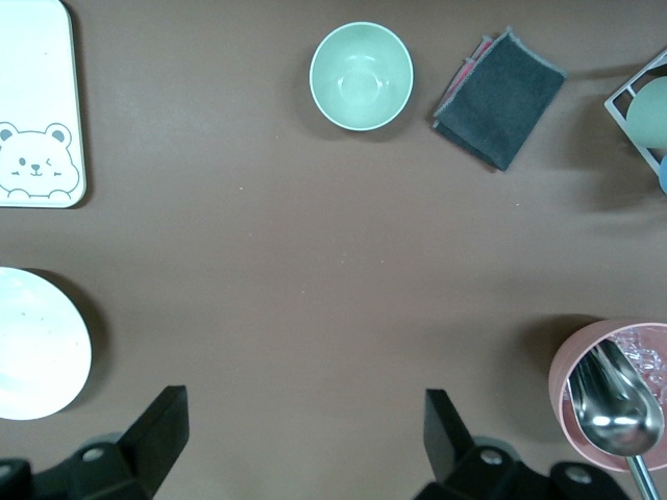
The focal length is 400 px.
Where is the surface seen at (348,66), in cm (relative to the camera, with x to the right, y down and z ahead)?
(1.5, -22.6, 48.9)

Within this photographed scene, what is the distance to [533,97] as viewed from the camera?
0.49 metres

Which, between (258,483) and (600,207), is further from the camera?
(258,483)

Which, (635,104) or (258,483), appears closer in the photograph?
(635,104)

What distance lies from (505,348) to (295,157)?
15.47 inches

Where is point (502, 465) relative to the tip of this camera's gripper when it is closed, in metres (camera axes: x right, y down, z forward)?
(0.053, -0.006, -0.063)

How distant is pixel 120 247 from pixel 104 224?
37 mm

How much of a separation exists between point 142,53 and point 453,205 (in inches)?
17.63

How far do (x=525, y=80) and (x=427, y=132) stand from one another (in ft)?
0.43

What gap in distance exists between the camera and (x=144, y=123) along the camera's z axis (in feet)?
1.73

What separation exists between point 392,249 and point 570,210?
0.24 metres

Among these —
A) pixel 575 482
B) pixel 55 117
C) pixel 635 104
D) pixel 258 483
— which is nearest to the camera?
pixel 575 482

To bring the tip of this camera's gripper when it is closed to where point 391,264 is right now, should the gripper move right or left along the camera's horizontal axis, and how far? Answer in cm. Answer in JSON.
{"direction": "right", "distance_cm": 8.6}

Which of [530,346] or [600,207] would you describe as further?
[530,346]

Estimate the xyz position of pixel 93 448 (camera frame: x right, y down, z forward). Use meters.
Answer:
(-0.066, 0.053, 0.108)

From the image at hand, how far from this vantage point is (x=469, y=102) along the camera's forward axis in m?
0.49

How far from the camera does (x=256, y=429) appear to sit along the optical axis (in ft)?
1.96

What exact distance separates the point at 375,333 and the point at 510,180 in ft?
0.90

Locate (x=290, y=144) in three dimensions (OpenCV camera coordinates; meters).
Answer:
(-0.060, -0.140, 0.526)

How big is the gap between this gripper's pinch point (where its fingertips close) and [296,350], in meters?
0.42

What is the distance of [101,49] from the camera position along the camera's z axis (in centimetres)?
51.1

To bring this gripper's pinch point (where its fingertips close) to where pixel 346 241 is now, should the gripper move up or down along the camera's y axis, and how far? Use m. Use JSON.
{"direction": "up", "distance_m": 0.074}

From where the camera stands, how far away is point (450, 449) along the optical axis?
0.11 m

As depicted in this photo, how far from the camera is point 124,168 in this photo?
536mm

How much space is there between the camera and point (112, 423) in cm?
60.3

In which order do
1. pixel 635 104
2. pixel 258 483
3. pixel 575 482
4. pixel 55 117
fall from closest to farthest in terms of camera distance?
pixel 575 482
pixel 635 104
pixel 55 117
pixel 258 483

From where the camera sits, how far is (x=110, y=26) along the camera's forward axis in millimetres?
506
